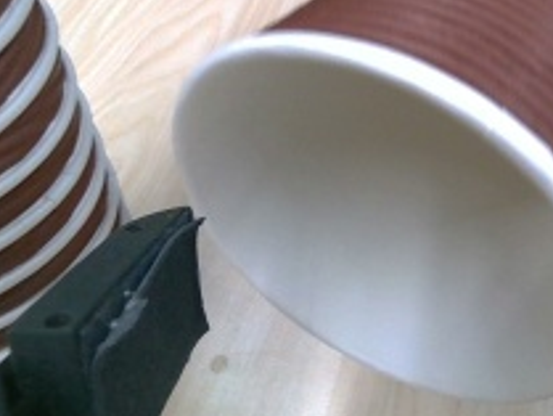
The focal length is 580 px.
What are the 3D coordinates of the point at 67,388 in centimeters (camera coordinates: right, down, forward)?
(-2.3, 2.1, 7.0)

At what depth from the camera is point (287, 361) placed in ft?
0.70

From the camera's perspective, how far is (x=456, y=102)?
0.223 ft

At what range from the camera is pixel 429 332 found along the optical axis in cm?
10.9

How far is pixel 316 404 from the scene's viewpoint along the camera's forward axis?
202 mm

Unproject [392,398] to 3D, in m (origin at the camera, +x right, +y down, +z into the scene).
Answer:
(0.042, 0.068, 0.201)

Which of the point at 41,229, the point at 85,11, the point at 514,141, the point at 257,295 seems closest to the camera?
the point at 514,141

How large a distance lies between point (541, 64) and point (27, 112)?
112 millimetres

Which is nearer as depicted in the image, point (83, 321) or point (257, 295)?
point (83, 321)

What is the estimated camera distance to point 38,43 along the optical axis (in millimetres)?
140

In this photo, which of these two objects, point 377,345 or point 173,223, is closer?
point 173,223

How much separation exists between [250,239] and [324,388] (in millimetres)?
108

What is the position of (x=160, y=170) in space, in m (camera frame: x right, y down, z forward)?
(-0.052, -0.017, 0.275)

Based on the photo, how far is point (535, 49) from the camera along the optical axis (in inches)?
3.07

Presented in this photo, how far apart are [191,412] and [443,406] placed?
0.09m

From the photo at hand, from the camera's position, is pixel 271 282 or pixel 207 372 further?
pixel 207 372

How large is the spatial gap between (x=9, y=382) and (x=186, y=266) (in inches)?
1.23

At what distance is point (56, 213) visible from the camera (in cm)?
15.8

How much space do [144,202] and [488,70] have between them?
210 mm

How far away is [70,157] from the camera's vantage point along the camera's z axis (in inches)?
6.25

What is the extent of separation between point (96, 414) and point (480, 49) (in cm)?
6.6

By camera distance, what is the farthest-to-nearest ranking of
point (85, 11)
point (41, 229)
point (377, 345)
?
point (85, 11) → point (41, 229) → point (377, 345)

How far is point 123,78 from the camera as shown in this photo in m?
0.32
